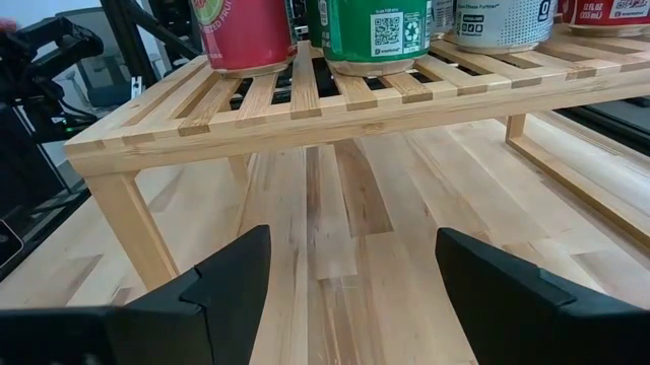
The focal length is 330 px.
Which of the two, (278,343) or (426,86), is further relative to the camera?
(278,343)

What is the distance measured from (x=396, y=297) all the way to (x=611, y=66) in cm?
20.1

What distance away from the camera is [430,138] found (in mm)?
496

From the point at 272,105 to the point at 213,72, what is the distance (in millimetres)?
132

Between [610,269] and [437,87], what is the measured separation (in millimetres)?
226

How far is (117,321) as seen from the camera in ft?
0.12

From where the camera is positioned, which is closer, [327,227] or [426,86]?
[426,86]

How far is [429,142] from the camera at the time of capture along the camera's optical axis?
19.19 inches

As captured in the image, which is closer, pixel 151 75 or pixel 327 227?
pixel 327 227

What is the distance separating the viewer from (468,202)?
35.6cm

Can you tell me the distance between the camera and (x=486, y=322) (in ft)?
0.26

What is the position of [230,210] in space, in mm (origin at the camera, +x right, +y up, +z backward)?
(-123, -34, -400)

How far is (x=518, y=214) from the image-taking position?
0.33 meters

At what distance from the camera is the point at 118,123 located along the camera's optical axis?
17.7 cm

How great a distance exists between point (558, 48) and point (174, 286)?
0.801ft

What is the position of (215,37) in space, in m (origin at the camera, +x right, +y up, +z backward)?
(-0.076, 0.096, -0.215)

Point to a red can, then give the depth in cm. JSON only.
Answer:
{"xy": [245, 31], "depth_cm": 21.1}

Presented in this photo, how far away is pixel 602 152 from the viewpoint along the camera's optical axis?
40.3 cm
